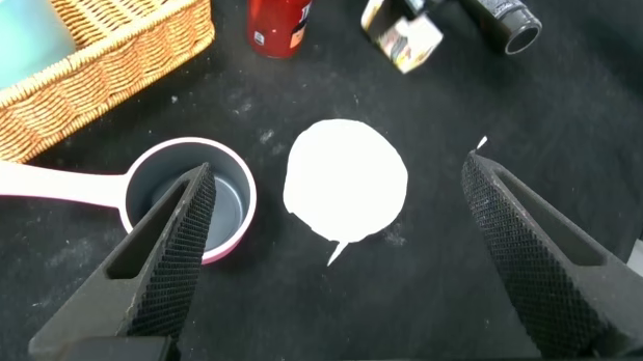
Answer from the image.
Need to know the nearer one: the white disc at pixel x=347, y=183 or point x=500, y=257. Point x=500, y=257 is nearer the lens.
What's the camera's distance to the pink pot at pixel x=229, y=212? I'd say 27.6 cm.
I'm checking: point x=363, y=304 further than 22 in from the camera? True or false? False
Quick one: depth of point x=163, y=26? That's 25.9 cm.
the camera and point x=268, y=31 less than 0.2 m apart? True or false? False
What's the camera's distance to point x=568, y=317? Roughly 7.3 cm.
